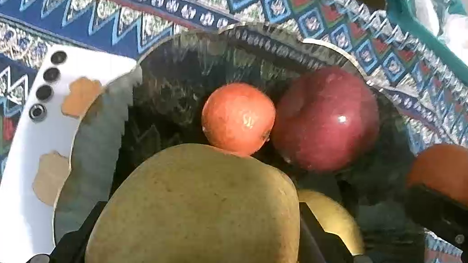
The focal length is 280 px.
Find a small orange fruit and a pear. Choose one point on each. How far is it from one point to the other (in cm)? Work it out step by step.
Small orange fruit: pixel (238, 118), depth ≈ 16.0 cm
Pear: pixel (193, 242), depth ≈ 6.9 cm
Gap across the image ≈ 4.4 cm
Depth gap = 16.0 − 6.9 = 9.1 cm
Straight-line distance = √(gap across the image² + depth gap²) = √(4.4² + 9.1²) = 10.1 cm
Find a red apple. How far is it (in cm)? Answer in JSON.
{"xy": [326, 118], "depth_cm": 14.3}
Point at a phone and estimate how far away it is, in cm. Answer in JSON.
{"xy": [39, 161], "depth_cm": 15.5}
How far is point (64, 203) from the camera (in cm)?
14.9
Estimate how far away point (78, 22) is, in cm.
19.3
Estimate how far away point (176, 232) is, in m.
0.070
